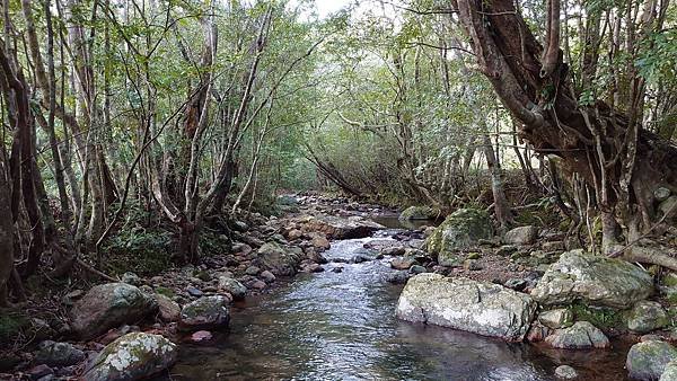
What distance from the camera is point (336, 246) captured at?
14203 mm

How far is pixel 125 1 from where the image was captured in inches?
331

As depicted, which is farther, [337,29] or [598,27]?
[337,29]

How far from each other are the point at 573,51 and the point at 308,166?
2497 cm

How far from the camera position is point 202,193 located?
44.0ft

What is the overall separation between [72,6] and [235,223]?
8.26 meters

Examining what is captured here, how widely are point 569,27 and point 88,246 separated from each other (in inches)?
341

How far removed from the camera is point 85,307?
612 centimetres

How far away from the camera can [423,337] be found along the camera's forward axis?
21.6 feet

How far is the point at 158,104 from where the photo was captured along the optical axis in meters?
9.76

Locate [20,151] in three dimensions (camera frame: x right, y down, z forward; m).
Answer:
(-3.60, -0.44, 5.47)

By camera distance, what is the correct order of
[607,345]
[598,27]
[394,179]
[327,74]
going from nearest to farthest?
1. [607,345]
2. [598,27]
3. [327,74]
4. [394,179]

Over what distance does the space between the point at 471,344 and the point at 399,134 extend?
12.9 metres

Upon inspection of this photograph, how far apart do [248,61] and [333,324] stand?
6.23 meters

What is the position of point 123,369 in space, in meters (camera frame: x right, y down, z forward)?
(-2.19, 1.82, 4.92)

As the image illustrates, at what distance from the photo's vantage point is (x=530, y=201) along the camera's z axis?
13.8m

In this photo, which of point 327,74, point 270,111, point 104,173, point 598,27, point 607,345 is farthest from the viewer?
point 327,74

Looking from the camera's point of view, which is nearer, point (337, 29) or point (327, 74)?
point (337, 29)

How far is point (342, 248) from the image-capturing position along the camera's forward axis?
1378cm

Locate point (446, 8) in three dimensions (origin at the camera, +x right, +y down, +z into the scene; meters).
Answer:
(2.14, -3.61, 9.56)

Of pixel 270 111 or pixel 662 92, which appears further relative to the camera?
pixel 270 111

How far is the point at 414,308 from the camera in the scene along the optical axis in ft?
23.7

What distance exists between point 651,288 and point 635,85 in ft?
9.23
